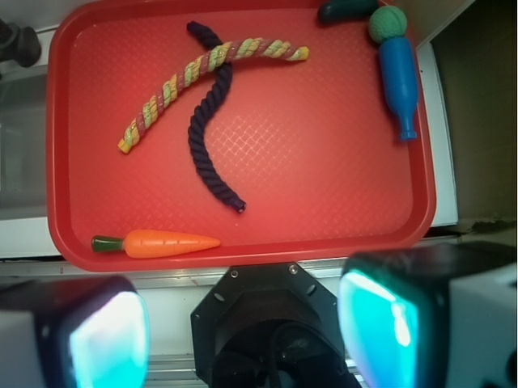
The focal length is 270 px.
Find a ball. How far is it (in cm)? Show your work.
Location: (387, 23)
Edge pixels: (368, 29), (405, 16)
Apparent size = √((405 - 368)² + (29 - 16)²) = 39 px
Real size ≈ 4.1 cm
Distance from the camera = focal length × real size / apparent size = 270 × 4.1 / 39 = 28.4 cm
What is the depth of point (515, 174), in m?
0.226
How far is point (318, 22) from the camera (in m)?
0.302
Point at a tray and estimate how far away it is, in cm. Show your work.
Location: (324, 195)
Edge pixels: (46, 139), (426, 121)
Apparent size = √((426 - 46)² + (139 - 121)²) = 380 px
Real size ≈ 41.7 cm
Distance from the camera = focal length × real size / apparent size = 270 × 41.7 / 380 = 29.6 cm
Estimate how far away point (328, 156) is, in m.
0.297
